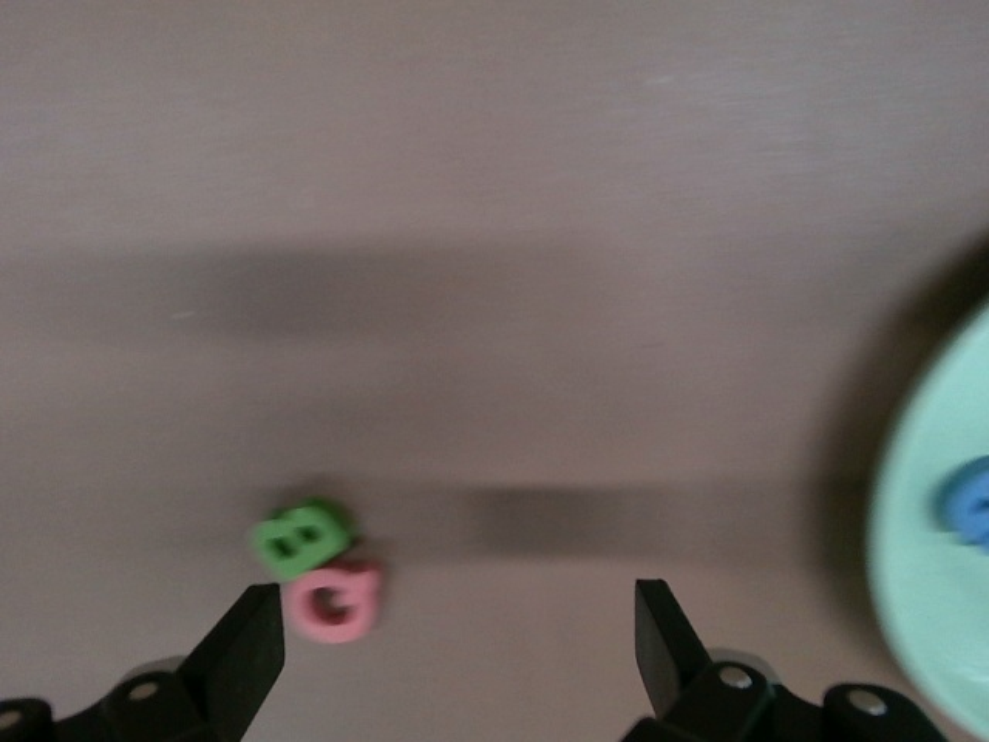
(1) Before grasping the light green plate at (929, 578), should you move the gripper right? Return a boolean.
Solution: true
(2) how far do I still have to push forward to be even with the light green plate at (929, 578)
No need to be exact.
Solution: approximately 0.03 metres
